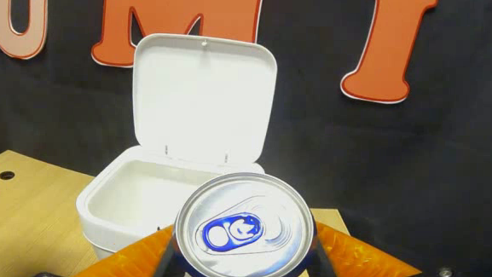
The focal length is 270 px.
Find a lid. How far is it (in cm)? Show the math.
Position in the image: (201, 77)
Endpoints: (133, 90), (270, 107)
Span in the image = √((270 - 133)² + (107 - 90)²) = 138 px
True span ≈ 18.5 cm
Distance = focal length × true span / span in the image = 270 × 18.5 / 138 = 36.2 cm
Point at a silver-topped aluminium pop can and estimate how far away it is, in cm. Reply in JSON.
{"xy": [243, 226], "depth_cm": 11.1}
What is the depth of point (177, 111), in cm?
35.6
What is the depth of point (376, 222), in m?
0.61
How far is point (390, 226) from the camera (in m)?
0.58
